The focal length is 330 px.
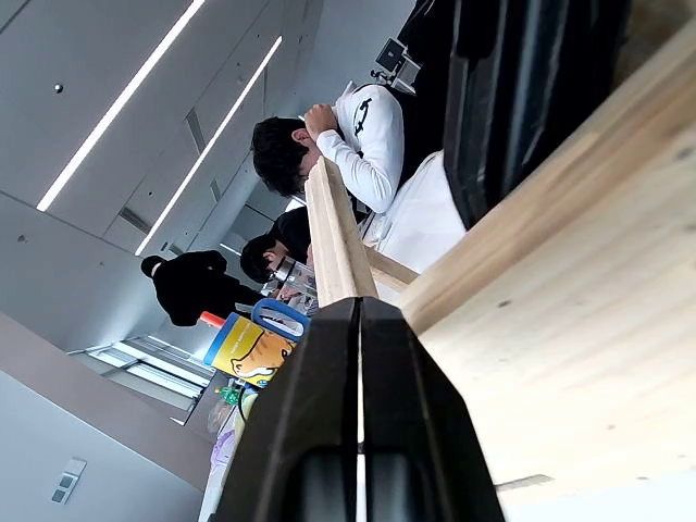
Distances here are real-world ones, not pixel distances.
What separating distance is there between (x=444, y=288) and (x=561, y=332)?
0.033 meters

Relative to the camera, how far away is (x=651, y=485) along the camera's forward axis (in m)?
0.137

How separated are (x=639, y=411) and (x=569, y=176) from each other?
8.5 centimetres

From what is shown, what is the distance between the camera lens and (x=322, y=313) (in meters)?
0.087

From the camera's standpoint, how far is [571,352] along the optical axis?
0.095 m

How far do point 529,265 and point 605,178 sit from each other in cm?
2.3

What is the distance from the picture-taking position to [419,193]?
27.22 inches

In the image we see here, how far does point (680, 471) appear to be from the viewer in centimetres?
13.0

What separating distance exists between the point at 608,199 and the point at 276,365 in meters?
0.464

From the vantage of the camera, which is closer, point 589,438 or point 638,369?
point 638,369

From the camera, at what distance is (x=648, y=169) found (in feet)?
0.199

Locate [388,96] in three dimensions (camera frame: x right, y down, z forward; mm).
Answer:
(88, -495, 865)

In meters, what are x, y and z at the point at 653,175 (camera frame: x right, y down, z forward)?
(0.056, -0.021, 0.062)

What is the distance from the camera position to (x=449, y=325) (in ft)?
0.316

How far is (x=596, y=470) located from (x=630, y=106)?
14.1 centimetres

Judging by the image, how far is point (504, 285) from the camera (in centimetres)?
8.4

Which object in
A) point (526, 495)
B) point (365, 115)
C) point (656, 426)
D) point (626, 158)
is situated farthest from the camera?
point (365, 115)

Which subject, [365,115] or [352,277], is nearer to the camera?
[352,277]

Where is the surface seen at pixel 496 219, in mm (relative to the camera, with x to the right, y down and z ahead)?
(38, -18, 89)

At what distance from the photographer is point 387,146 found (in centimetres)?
83.3

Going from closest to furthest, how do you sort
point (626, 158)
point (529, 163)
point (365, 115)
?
1. point (626, 158)
2. point (529, 163)
3. point (365, 115)

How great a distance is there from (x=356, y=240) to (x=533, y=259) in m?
0.087
